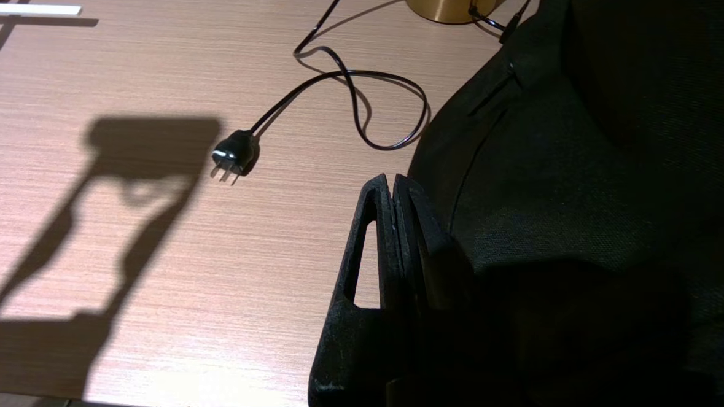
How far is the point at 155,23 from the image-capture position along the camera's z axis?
0.462 meters

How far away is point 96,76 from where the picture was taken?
42.3cm

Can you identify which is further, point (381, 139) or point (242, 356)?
point (381, 139)

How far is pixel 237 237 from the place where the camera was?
33.5 cm

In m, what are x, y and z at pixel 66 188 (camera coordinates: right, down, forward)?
(-0.270, -0.013, 0.357)

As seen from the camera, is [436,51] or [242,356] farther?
[436,51]

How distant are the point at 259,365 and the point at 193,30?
0.381 m

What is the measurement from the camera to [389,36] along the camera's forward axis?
452mm

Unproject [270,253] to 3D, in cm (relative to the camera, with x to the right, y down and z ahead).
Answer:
(-7.5, 4.1, 32.8)

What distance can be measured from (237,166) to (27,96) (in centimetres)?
26.0

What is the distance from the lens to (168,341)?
0.295m

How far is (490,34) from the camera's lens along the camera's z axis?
17.92 inches

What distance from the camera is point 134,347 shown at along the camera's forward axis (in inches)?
11.51

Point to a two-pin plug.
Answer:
[233,154]

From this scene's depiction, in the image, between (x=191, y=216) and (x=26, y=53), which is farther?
(x=26, y=53)

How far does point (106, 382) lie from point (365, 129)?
295mm

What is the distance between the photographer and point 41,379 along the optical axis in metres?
0.282

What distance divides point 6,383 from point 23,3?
1.487ft
